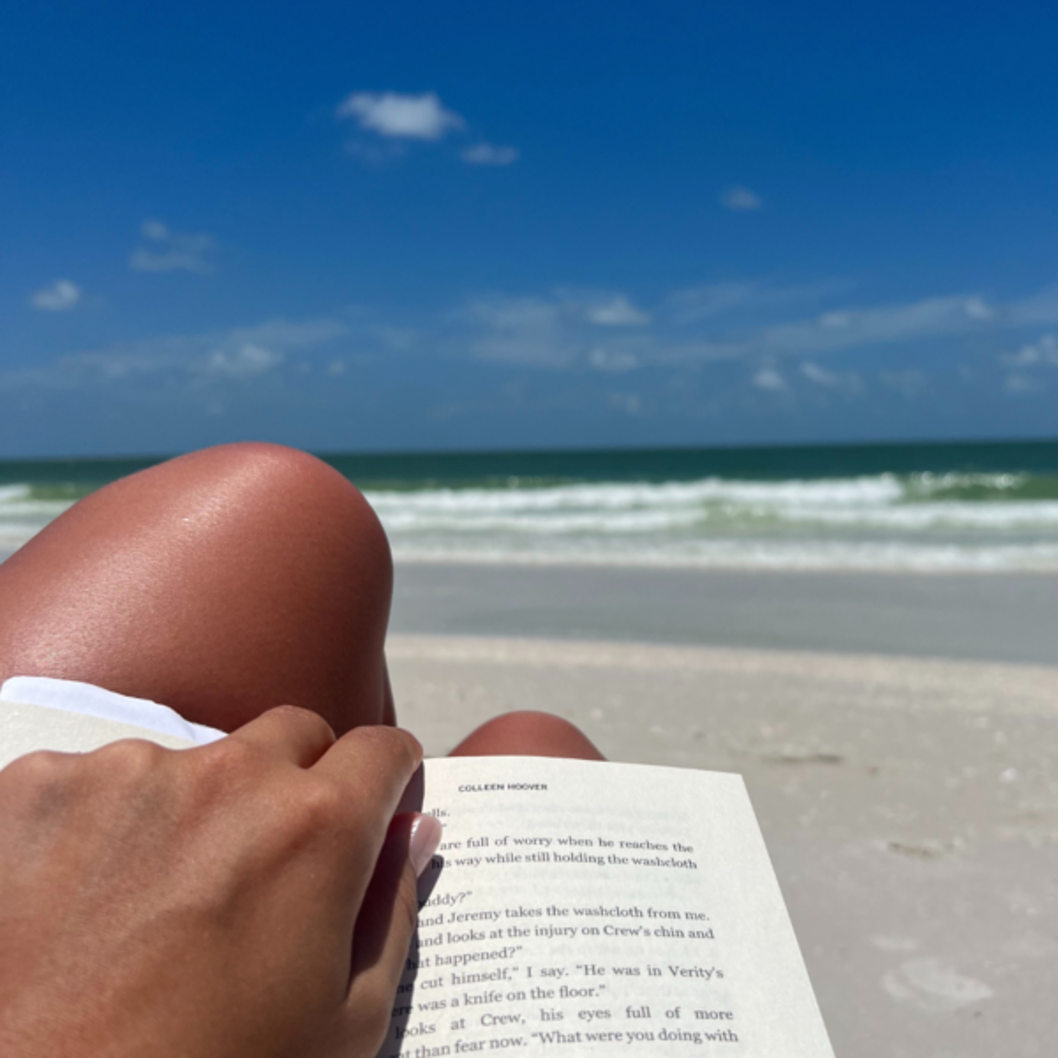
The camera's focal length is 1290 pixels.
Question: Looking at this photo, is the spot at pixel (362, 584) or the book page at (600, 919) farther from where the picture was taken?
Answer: spot at pixel (362, 584)

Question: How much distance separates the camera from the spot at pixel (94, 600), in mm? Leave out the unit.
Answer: 400

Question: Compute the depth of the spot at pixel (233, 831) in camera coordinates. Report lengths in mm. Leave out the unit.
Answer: 300

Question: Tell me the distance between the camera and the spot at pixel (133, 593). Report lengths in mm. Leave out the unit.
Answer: 403

